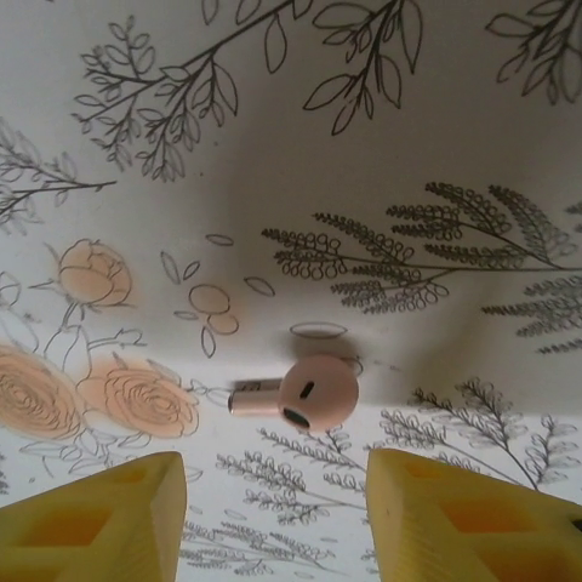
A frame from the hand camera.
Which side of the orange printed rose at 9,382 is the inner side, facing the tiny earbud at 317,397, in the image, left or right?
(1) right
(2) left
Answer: 1
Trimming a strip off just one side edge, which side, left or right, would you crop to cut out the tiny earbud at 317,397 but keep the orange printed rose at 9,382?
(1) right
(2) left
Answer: 1
